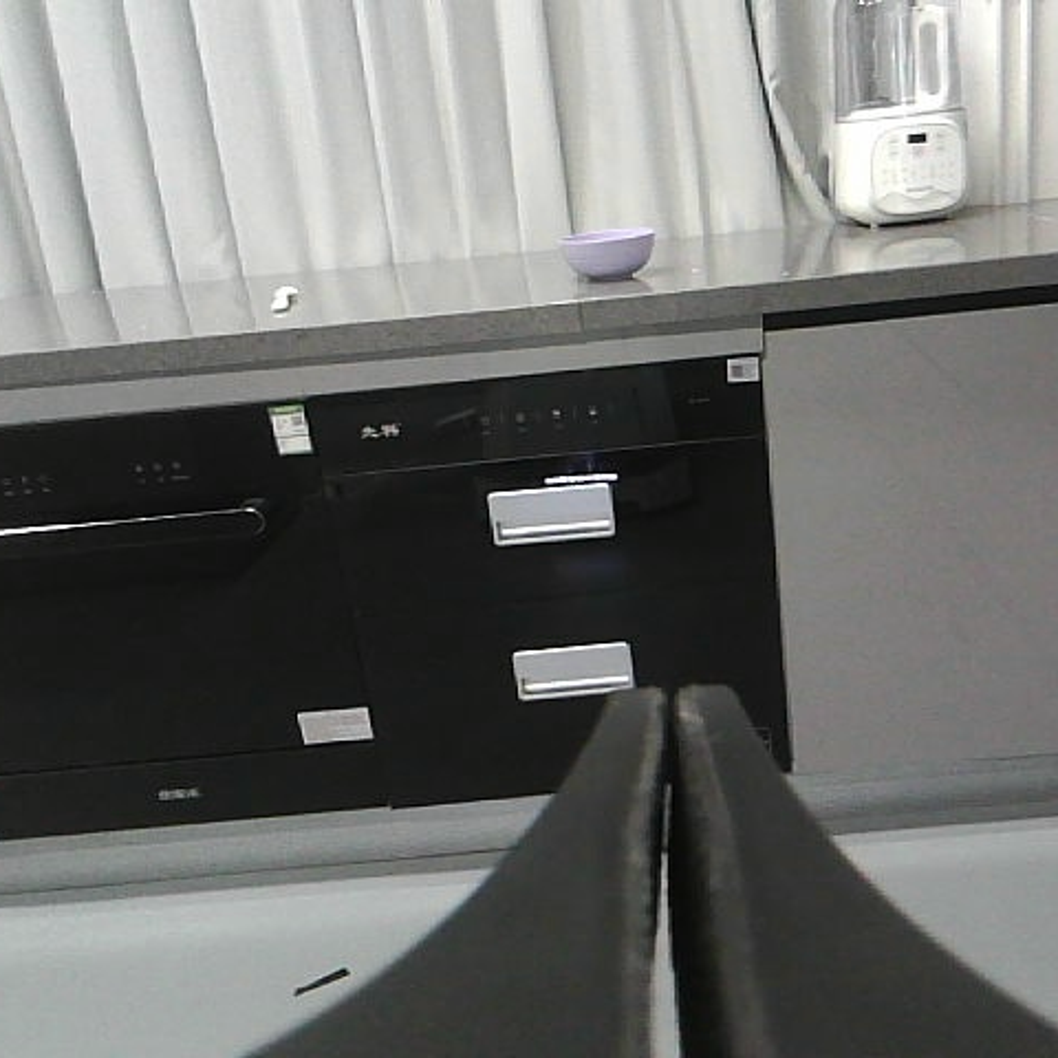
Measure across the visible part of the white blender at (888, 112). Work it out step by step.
Physical size ~ 18.1 cm
Edges: (836, 112), (962, 112)
Size in pixels = 962 - 836 = 126 px
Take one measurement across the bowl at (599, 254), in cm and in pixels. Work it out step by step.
Physical size ~ 11.1 cm
Edges: (566, 257), (649, 252)
Size in pixels = sqrt((649 - 566)**2 + (257 - 252)**2) = 83 px
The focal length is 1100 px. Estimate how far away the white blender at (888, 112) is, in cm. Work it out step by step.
Depth = focal length * physical size / size in pixels = 1100 * 18.1 / 126 = 158.0 cm
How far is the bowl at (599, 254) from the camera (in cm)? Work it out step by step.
Depth = focal length * physical size / size in pixels = 1100 * 11.1 / 83 = 147.1 cm
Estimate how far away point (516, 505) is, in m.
1.41
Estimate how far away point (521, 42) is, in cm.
170.1
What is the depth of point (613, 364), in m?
1.35
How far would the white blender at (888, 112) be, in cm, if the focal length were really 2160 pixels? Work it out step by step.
Depth = focal length * physical size / size in pixels = 2160 * 18.1 / 126 = 310.3 cm
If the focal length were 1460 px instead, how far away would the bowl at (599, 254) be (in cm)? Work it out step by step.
Depth = focal length * physical size / size in pixels = 1460 * 11.1 / 83 = 195.3 cm
